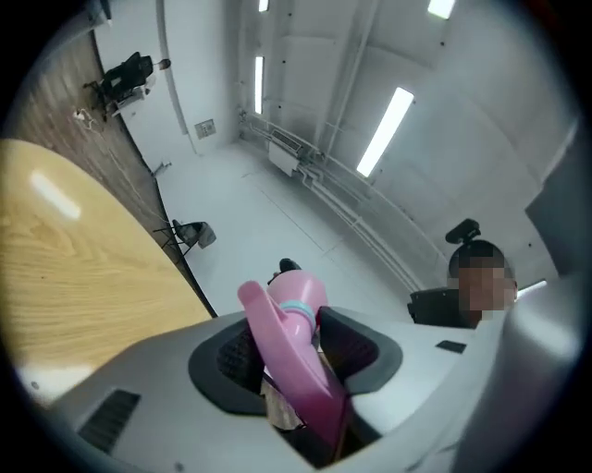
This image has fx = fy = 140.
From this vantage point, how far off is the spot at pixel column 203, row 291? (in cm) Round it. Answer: 228 centimeters
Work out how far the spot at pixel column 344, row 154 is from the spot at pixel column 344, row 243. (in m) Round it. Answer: 2.12 meters
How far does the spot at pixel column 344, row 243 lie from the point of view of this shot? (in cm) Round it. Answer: 316 centimeters
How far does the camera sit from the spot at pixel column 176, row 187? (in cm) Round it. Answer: 324 centimeters
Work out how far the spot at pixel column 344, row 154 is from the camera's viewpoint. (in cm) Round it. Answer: 295 centimeters
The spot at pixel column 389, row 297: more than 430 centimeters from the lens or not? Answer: nope
